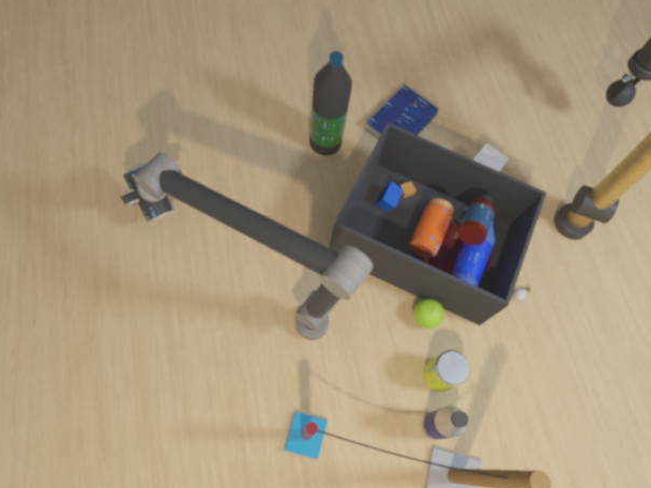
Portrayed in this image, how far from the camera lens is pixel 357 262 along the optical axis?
0.766m

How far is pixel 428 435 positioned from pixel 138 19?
4.441 ft

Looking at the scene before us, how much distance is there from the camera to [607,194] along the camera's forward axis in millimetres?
1152

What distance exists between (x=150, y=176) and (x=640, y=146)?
37.86 inches

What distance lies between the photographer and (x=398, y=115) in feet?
4.569

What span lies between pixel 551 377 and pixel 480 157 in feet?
1.832

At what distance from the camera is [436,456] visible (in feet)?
3.497

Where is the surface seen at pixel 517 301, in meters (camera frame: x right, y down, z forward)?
(0.469, 0.139, 1.234)

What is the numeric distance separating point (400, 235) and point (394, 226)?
3.0 cm

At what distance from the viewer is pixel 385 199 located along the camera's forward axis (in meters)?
1.260

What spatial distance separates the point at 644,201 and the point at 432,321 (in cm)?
72.9

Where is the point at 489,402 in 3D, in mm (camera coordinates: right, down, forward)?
(369, 356, 1133)

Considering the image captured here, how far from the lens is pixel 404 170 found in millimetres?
1325

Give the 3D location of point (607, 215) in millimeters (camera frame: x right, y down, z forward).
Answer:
(668, -67, 1199)

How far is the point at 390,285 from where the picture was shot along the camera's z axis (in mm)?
1227

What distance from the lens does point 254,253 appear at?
1.234m

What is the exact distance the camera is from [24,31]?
56.82 inches

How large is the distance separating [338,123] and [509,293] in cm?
55.7
